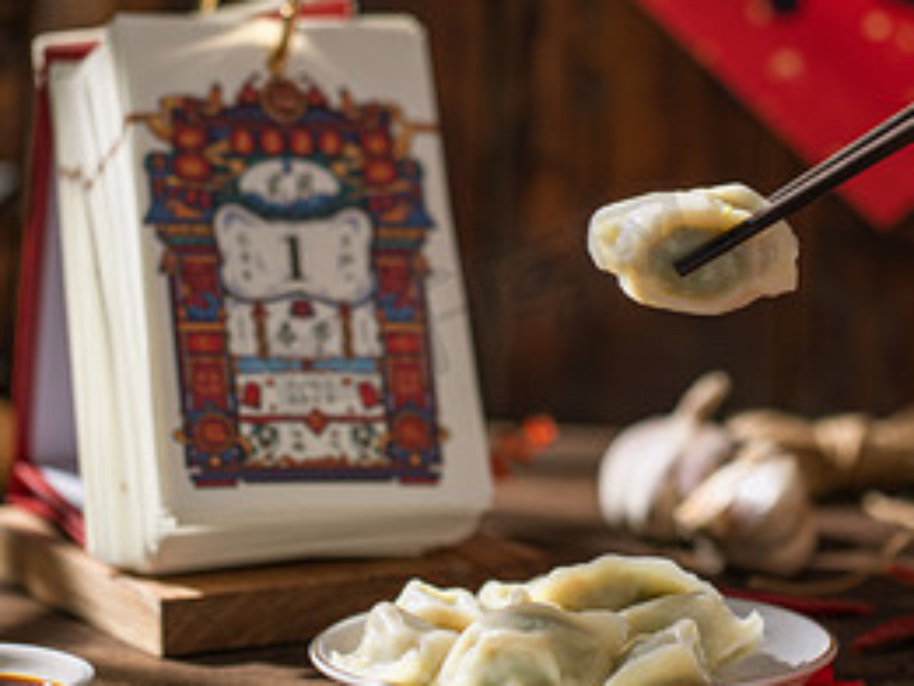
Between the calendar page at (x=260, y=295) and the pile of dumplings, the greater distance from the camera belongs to the calendar page.
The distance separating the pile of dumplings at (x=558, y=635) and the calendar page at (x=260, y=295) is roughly 24.6 cm.
